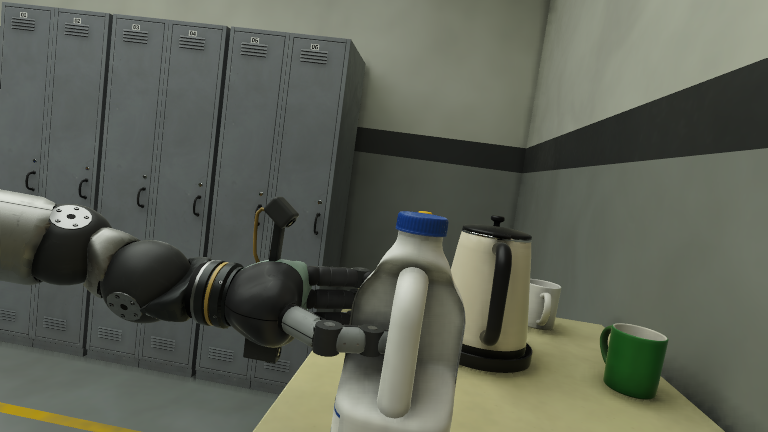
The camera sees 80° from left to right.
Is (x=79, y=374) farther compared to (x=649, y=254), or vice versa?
(x=79, y=374)

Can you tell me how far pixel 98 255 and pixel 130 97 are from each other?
2265mm

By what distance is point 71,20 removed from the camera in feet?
7.601

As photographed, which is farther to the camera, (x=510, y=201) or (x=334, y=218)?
(x=510, y=201)

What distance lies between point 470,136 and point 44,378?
2.477 meters

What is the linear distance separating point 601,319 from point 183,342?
2.041 meters

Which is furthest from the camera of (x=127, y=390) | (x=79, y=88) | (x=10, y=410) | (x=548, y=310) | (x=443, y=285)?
(x=79, y=88)

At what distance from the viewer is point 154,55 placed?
228.1cm

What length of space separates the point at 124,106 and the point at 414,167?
1.546 m

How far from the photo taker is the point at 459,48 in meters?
2.546

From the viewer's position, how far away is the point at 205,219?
91.08 inches

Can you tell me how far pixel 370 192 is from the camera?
2.662 meters

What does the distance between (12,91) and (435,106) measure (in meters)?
2.235

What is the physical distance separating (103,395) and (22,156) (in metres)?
1.322

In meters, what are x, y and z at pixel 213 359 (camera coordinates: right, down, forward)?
(-0.881, 0.742, 2.365)

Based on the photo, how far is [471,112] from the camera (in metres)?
2.564

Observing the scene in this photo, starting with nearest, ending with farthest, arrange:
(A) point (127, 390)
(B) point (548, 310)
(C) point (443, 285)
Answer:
(C) point (443, 285), (B) point (548, 310), (A) point (127, 390)

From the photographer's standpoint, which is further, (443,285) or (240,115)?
(240,115)

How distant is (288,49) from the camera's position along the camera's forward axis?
2203 millimetres

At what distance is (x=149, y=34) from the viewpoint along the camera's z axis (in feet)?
7.466

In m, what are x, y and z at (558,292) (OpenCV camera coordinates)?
(0.378, 0.166, 0.990)

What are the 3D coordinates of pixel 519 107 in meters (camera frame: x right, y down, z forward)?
(0.750, -0.601, 2.533)

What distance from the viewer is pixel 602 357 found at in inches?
31.04
